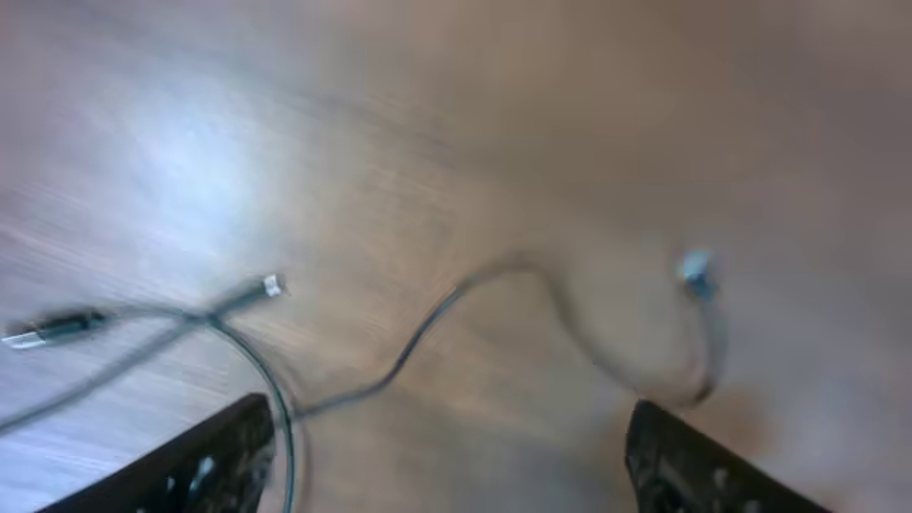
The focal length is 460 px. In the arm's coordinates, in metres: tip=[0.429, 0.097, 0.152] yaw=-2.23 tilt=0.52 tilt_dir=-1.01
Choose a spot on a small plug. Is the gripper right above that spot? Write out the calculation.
Small plug: at (61, 327)
Spot straight below the gripper: (397, 326)
Error right in the image: about -0.162 m
Error up in the image: about 0.001 m
Image right, in the arm's axes = (cos(yaw), sin(yaw)) = (cos(-2.23), sin(-2.23)) = (-0.612, -0.790)
Image up, in the arm's axes = (-sin(yaw), cos(yaw)) = (0.790, -0.612)
Move = error right * image right + error up * image up = -0.162 * (-0.612, -0.790) + 0.001 * (0.790, -0.612) = (0.100, 0.127) m
New position = tip + move = (0.429, 0.097) + (0.100, 0.127) = (0.529, 0.224) m
Length of the move = sqrt(0.100^2 + 0.127^2) = 0.162 m
Lined up (within 0.02 m)? 0.162 >= 0.02, so no
